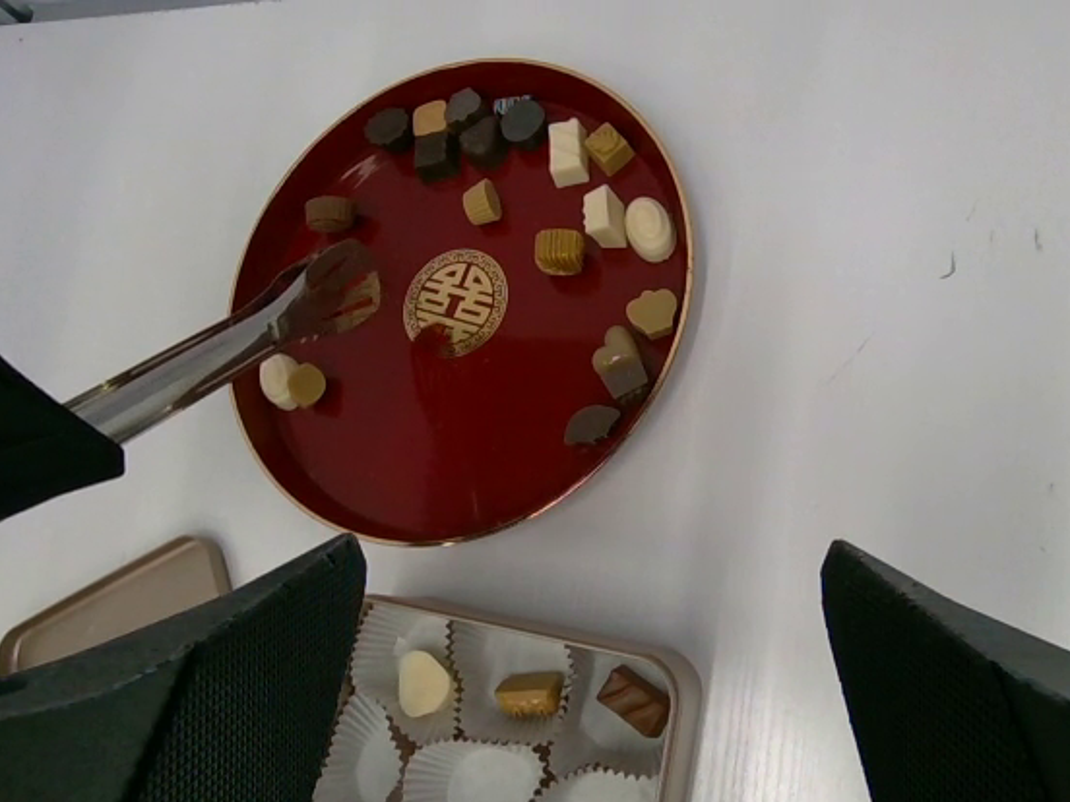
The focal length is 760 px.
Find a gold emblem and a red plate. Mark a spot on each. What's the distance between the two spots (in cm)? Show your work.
Gold emblem: at (456, 295), depth: about 46.2 cm
Red plate: at (427, 450), depth: about 44.5 cm
Difference across the image: about 9.6 cm
Depth difference = 46.2 - 44.5 = 1.7 cm
Distance = sqrt(difference across the image^2 + depth difference^2) = sqrt(9.6^2 + 1.7^2) = 9.7 cm
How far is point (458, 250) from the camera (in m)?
0.47
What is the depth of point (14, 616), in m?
0.52
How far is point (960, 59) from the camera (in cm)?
40.4
